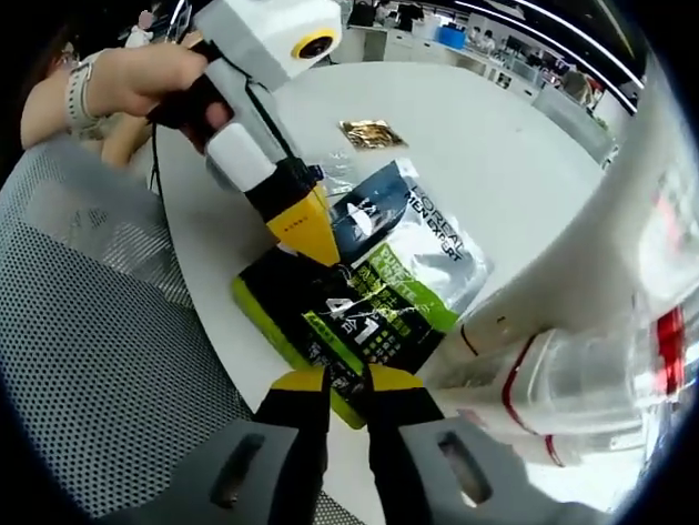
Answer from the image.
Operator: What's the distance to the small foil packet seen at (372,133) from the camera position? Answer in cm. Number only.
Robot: 24.4
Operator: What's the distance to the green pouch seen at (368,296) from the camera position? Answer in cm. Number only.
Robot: 13.9
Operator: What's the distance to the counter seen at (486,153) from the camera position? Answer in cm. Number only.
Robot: 25.2
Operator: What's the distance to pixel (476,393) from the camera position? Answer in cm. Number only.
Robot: 6.2
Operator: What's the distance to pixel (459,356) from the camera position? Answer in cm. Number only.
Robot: 9.8
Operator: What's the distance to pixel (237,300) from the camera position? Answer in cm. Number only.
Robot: 13.8
